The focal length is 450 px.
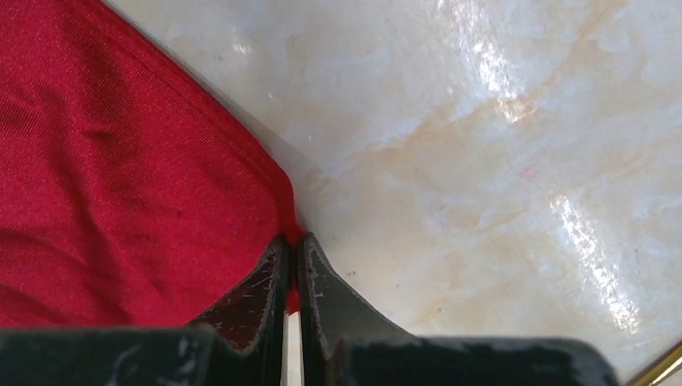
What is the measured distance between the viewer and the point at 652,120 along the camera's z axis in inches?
5.22

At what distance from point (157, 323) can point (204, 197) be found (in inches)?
2.57

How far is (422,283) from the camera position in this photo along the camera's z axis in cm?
16.2

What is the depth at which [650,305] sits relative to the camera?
0.554 feet

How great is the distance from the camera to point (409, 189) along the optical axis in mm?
142

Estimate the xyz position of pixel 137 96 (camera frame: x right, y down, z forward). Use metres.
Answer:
(-0.059, -0.028, 0.124)

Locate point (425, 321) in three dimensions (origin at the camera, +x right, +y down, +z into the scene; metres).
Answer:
(0.032, 0.048, 0.172)

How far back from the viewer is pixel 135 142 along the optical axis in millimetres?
132

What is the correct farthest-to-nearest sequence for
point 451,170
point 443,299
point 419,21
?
point 443,299 > point 451,170 > point 419,21

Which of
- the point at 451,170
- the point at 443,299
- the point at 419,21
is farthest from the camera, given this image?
the point at 443,299

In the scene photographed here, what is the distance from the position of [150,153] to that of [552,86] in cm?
11.9

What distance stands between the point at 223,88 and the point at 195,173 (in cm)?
3.0

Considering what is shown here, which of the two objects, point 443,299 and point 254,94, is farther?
point 443,299

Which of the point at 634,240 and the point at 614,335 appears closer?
the point at 634,240

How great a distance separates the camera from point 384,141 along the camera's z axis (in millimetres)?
134

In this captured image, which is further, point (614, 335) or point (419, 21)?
point (614, 335)

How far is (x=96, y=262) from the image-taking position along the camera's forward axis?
0.15 m

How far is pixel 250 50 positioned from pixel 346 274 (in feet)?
0.27

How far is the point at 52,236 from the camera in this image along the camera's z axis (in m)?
0.15

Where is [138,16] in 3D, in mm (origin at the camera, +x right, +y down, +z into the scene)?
(-54, -47, 113)

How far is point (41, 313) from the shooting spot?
0.17 m

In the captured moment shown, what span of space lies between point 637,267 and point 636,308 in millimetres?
20

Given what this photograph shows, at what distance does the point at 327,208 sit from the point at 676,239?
116 millimetres
